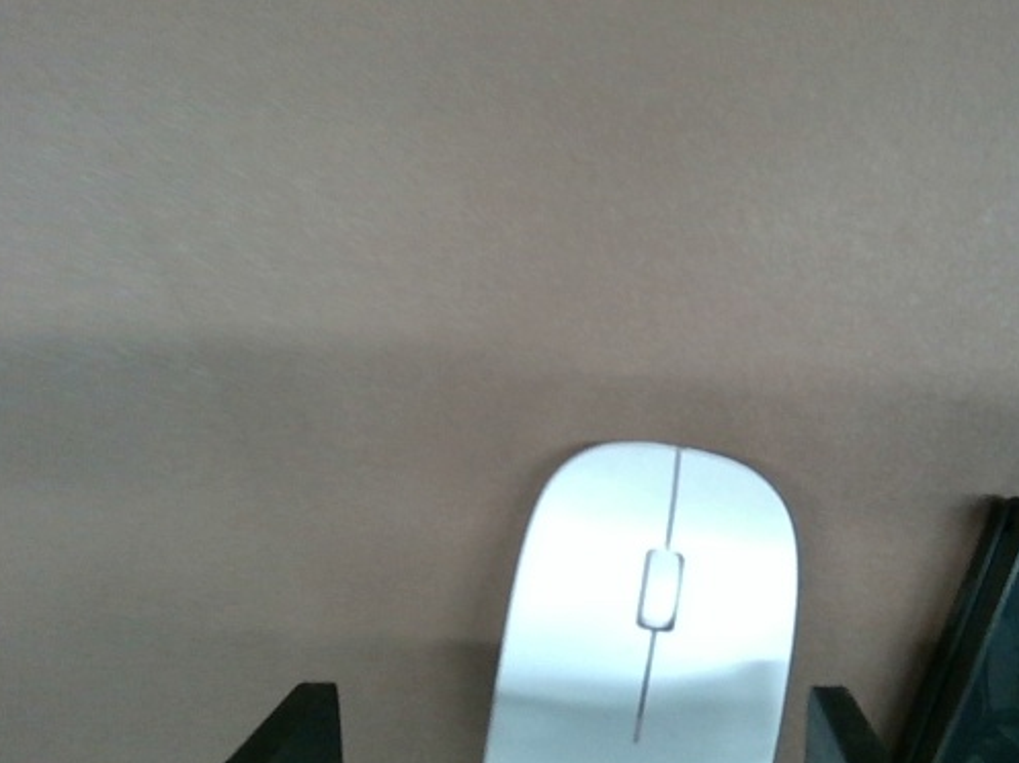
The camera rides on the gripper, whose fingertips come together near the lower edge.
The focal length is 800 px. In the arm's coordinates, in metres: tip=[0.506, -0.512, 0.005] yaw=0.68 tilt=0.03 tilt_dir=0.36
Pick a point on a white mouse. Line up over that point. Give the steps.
White mouse: at (644, 702)
Spot straight below the gripper: (573, 734)
Gap right in the picture ≈ 0.014 m
Gap up in the picture ≈ 0.016 m
Picture right, in the arm's axes = (cos(yaw), sin(yaw)) = (cos(0.68), sin(0.68)) = (0.778, 0.629)
Picture up, in the arm's axes = (-sin(yaw), cos(yaw)) = (-0.629, 0.778)
Move = gap right × picture right + gap up × picture up = 0.014 × (0.778, 0.629) + 0.016 × (-0.629, 0.778) = (0.001, 0.021) m
New position = tip + move = (0.506, -0.512) + (0.001, 0.021) = (0.507, -0.491) m
Distance to move = √(0.001² + 0.021²) = 0.021 m
Lined up before moving (within 0.02 m)? 0.021 ≥ 0.02, so no
